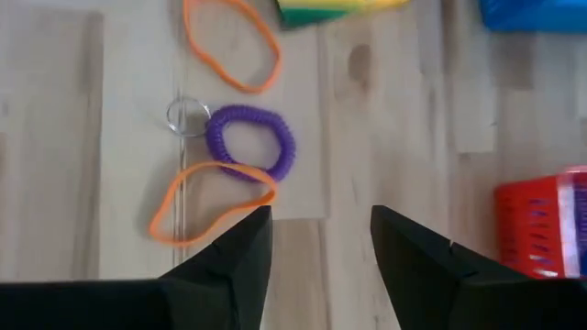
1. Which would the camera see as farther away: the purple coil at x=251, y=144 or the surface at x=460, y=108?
The surface at x=460, y=108
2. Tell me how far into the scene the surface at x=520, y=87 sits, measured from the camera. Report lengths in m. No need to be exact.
About 0.23 metres
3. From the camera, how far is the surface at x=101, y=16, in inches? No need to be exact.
About 7 inches
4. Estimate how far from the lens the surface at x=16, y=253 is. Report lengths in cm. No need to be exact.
About 15 centimetres
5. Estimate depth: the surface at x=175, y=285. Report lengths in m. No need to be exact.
About 0.04 metres
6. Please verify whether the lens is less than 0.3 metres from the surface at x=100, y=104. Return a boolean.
True
